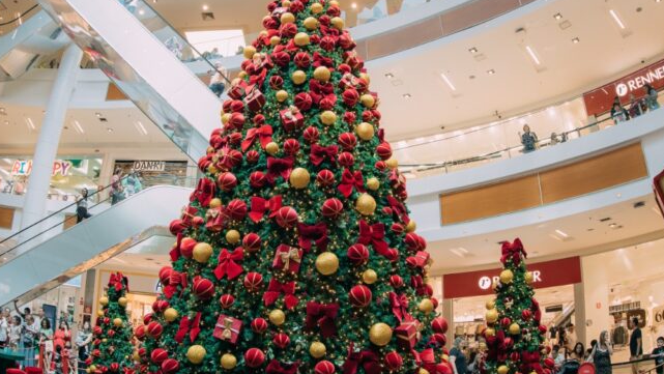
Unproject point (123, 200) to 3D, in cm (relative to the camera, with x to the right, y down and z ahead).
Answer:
(-406, 26, 1259)

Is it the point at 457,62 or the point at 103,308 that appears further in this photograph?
the point at 457,62

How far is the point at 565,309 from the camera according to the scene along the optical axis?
46.5 ft

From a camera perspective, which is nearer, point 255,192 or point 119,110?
point 255,192

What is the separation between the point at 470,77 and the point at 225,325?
12.8 m

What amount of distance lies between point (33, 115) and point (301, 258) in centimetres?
1960

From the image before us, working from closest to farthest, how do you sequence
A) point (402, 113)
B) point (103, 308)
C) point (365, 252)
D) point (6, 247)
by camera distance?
point (365, 252) → point (103, 308) → point (6, 247) → point (402, 113)

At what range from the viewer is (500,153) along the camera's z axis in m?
12.7

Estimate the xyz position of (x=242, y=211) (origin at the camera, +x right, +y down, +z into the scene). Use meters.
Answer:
(-0.52, 0.14, 3.82)

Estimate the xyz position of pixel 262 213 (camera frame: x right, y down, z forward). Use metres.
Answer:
(-0.41, 0.15, 3.80)

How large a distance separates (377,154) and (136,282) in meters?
17.3

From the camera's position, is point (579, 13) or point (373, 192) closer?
point (373, 192)

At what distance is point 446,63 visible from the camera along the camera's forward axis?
14824 mm

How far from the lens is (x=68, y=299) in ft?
67.1

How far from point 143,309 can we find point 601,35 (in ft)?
48.9

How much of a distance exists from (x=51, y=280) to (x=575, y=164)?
32.0 feet

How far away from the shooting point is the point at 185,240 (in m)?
4.00

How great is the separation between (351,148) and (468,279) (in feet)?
40.4

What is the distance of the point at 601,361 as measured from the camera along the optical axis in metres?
9.01

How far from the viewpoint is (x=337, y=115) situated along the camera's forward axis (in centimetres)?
409

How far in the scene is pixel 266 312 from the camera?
142 inches

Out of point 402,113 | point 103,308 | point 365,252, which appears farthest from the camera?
point 402,113

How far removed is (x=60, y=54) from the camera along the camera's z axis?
19.9 meters
